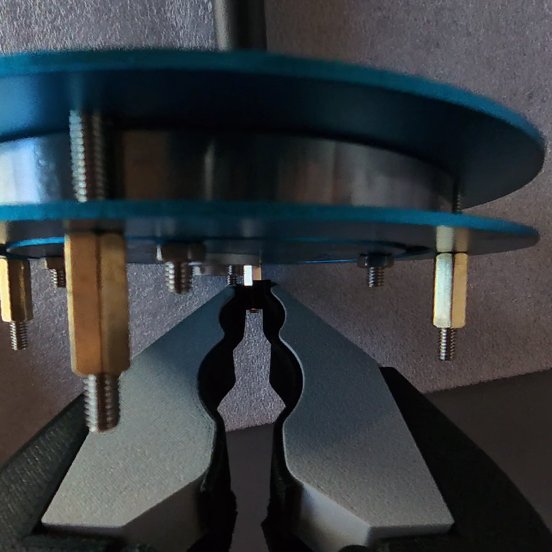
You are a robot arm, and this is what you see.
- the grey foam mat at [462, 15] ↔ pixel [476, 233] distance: 12.4 cm
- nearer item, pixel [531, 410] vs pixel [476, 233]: pixel [476, 233]
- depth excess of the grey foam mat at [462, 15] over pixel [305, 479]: 8.7 cm
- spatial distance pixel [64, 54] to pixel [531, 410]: 17.6 cm
